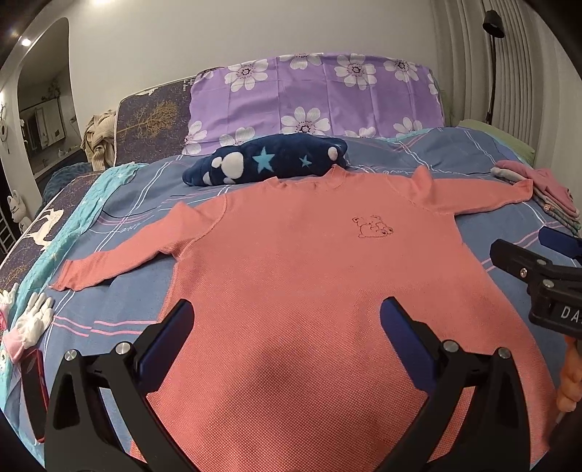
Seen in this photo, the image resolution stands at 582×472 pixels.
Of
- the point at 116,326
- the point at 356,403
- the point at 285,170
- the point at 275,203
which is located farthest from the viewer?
the point at 285,170

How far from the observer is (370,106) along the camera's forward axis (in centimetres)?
96.9

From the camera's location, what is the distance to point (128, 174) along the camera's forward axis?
1.974ft

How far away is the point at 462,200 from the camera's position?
0.302m

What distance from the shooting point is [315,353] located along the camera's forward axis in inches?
6.14

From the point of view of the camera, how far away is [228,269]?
0.247 m

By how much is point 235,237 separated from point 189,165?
0.580 m

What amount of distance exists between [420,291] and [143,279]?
1.089 feet

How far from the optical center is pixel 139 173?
61.3 centimetres

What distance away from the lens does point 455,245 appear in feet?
0.751

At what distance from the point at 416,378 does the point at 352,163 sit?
0.656 metres

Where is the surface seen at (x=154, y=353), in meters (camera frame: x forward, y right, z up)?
(0.066, -0.052, -0.045)

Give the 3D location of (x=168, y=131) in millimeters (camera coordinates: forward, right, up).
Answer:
(966, -633, 552)

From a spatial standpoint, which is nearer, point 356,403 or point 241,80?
point 356,403

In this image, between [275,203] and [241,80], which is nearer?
[275,203]

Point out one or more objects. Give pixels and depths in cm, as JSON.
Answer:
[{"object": "salmon-pink long-sleeved shirt", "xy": [298, 269], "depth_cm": 23.5}]

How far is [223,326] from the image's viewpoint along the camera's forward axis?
0.185 meters

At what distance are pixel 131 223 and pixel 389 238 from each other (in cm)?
53.9
